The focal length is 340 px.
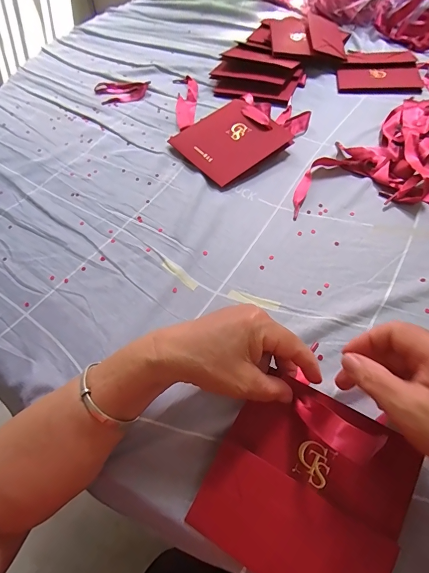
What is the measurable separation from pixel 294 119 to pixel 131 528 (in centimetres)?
118.6

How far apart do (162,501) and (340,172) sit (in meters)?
0.460

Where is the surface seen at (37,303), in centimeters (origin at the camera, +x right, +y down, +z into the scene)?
(-20.7, 1.9, 39.3)

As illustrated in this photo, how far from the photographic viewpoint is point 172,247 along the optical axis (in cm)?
42.5

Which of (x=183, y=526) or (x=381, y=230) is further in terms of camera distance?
(x=381, y=230)

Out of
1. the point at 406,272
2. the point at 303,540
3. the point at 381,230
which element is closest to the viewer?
the point at 303,540

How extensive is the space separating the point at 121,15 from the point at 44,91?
1.420 feet

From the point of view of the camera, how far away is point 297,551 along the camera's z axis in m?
0.237

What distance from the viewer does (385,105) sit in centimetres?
57.7

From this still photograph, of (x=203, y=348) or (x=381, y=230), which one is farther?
(x=381, y=230)

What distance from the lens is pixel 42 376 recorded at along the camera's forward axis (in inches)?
13.22

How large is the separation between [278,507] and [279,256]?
0.837 feet

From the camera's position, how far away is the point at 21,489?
0.823ft

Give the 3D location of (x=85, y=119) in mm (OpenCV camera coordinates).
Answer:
(-238, -308, 624)

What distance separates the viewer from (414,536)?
0.264m

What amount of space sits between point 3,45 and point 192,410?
1714mm

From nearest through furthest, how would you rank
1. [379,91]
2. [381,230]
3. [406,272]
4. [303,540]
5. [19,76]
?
1. [303,540]
2. [406,272]
3. [381,230]
4. [379,91]
5. [19,76]

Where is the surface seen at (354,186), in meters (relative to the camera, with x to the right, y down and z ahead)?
(0.193, -0.138, 0.468)

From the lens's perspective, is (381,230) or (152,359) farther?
(381,230)

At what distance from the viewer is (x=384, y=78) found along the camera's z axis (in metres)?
0.622

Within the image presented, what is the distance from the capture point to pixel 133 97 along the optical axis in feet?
2.129

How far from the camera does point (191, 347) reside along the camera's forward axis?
0.249 m

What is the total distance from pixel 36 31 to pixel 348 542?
6.515 ft
